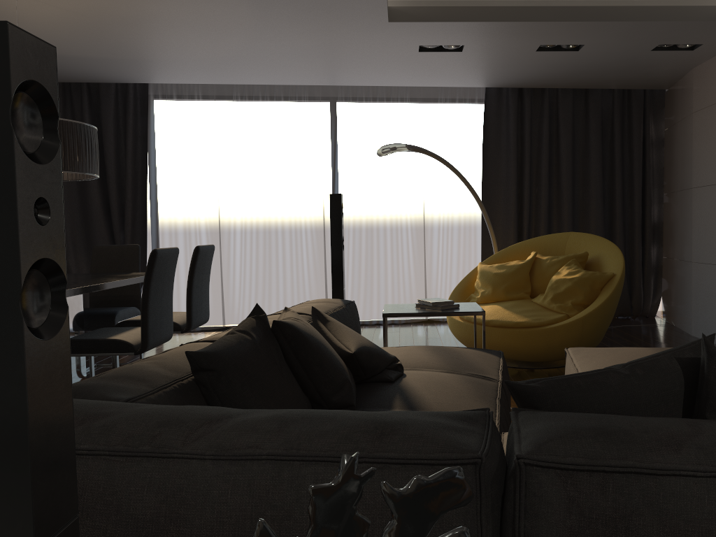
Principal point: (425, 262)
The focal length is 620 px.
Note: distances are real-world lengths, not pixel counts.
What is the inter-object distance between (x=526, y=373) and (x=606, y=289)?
32.9 inches

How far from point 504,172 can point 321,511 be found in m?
6.23

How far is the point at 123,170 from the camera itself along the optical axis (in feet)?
20.6

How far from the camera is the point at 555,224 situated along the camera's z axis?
22.2 feet

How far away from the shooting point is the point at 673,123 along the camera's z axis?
251 inches

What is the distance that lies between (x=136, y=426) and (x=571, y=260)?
13.6 feet

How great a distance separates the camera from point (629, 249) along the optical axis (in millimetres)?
6876

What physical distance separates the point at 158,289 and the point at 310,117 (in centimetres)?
364

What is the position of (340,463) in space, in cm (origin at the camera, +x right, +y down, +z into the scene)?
(-7, 17, 53)

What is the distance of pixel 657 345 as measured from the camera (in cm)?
540

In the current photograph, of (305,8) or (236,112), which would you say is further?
(236,112)

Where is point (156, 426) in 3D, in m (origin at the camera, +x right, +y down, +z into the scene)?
(-0.50, 0.30, 1.13)

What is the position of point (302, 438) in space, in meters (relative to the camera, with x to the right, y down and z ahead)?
(-0.22, 0.31, 1.08)

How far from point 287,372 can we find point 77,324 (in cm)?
304

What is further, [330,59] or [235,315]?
[235,315]

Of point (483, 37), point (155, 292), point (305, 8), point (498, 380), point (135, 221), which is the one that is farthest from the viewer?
point (135, 221)

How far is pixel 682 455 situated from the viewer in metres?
0.98

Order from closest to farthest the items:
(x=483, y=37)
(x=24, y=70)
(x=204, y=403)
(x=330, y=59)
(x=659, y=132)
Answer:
(x=24, y=70), (x=204, y=403), (x=483, y=37), (x=330, y=59), (x=659, y=132)

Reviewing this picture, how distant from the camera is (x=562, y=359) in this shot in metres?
4.47

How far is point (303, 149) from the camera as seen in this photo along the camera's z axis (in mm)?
6566

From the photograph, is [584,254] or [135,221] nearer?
[584,254]

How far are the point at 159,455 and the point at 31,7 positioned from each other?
13.2ft

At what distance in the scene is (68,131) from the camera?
3593mm
